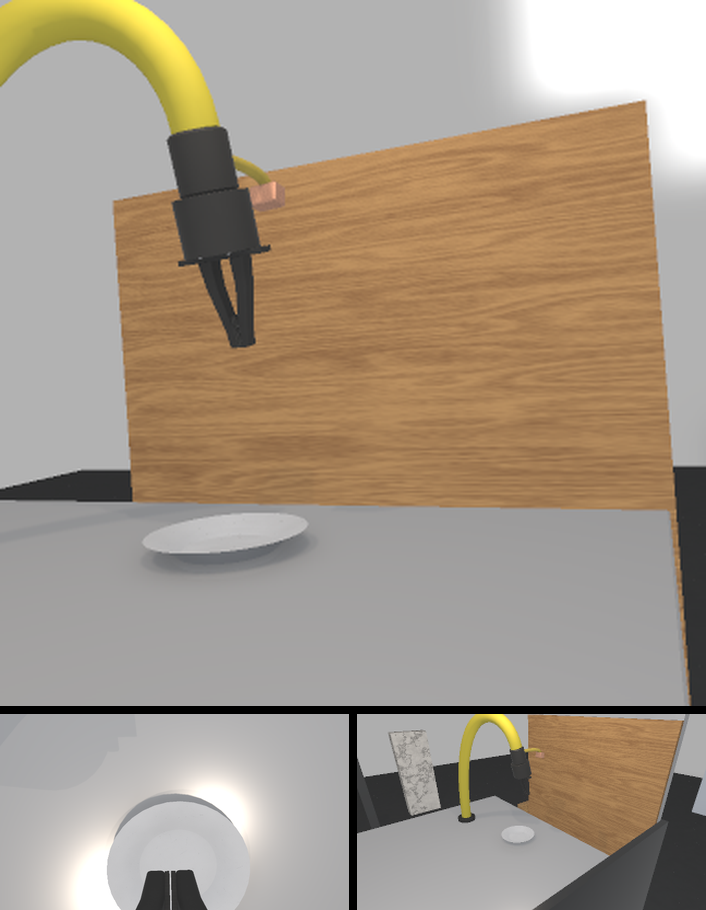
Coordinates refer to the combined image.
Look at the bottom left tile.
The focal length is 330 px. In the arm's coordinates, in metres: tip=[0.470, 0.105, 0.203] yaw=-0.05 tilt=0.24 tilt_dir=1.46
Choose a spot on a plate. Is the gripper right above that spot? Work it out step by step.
Plate: pixel (180, 849)
Where the gripper would land: (165, 811)
Gap right in the picture ~ 0.014 m
Gap up in the picture ~ -0.046 m
Picture right, in the arm's axes = (cos(yaw), sin(yaw)) = (cos(-0.05), sin(-0.05)) = (0.999, -0.050)
Picture up, in the arm's axes = (-sin(yaw), cos(yaw)) = (0.050, 0.999)
Move = gap right * picture right + gap up * picture up = 0.014 * (0.999, -0.050) + (-0.046) * (0.050, 0.999) = (0.012, -0.047) m
New position = tip + move = (0.470, 0.105) + (0.012, -0.047) = (0.482, 0.058) m
Length of the move = sqrt(0.012**2 + (-0.047)**2) = 0.049 m
Lined up (within 0.02 m)? 0.049 >= 0.02, so no
